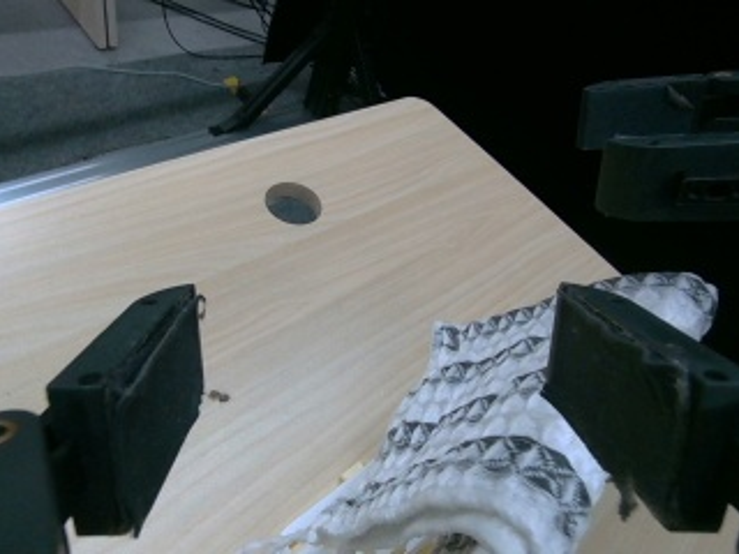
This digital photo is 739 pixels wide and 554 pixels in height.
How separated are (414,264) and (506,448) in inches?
11.86

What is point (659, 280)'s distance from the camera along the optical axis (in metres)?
0.191

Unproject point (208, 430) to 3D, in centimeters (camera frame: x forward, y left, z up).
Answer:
(29.2, 9.6, -9.1)

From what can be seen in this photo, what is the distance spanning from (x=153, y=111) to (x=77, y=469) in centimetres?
148.6

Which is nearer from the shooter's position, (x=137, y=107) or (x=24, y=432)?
(x=24, y=432)

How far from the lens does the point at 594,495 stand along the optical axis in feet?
0.416

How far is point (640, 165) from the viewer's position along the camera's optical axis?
0.470ft

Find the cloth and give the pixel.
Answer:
[493, 425]

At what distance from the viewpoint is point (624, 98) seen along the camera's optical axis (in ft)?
0.633

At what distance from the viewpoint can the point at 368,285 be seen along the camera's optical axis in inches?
15.70

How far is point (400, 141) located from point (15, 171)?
102.7 centimetres

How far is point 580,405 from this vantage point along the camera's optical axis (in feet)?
0.298

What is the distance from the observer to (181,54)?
5.043 ft

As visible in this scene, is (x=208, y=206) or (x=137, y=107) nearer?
(x=208, y=206)

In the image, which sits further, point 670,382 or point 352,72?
point 352,72

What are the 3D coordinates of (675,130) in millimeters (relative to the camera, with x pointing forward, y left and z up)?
(195, -115, 55)

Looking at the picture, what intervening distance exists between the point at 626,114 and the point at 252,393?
0.818 feet

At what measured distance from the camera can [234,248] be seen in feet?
1.240
